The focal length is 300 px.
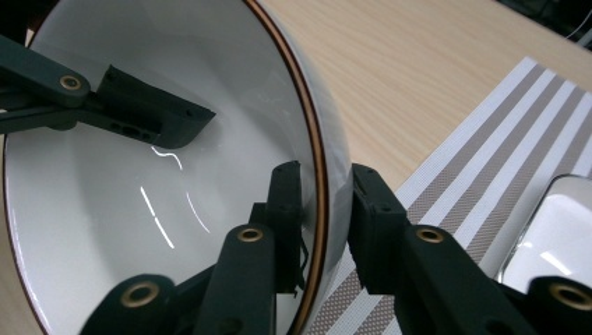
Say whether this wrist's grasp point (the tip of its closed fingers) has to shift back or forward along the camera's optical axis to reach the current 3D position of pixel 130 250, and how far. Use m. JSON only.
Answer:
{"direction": "forward", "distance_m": 0.032}

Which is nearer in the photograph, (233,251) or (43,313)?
(233,251)

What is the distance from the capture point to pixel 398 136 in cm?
25.6

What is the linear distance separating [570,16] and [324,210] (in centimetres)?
230.3

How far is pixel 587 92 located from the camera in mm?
330

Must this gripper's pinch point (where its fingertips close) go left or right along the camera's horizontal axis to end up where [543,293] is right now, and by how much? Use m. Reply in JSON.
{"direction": "right", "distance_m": 0.036}

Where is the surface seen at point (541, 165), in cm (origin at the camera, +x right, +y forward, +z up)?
(21.2, 25.9, 0.1)

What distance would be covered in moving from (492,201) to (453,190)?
31mm

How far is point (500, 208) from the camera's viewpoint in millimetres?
228

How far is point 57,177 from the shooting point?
13.3 centimetres

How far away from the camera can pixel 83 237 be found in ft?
0.45

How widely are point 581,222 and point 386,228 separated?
9.96 inches

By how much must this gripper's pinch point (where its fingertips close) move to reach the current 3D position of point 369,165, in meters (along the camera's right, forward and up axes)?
(0.048, 0.122, 0.008)

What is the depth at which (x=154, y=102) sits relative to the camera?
0.315 ft

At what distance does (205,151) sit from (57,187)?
6.5 centimetres

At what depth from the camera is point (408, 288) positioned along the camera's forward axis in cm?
6.6

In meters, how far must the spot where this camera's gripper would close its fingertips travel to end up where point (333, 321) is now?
0.10

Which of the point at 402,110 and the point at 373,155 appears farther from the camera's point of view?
the point at 402,110

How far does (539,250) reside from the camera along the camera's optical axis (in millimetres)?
211

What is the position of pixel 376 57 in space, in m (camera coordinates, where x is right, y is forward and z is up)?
(0.083, 0.312, 0.113)

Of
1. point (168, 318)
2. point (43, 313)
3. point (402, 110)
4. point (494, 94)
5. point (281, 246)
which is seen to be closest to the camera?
point (168, 318)

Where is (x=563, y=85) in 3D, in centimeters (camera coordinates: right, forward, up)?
(29.4, 33.1, 8.9)

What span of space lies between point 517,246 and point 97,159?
0.852 feet

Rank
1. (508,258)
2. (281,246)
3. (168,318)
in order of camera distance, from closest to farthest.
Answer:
(168,318) < (281,246) < (508,258)

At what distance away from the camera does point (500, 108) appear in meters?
0.29

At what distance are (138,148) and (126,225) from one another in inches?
1.51
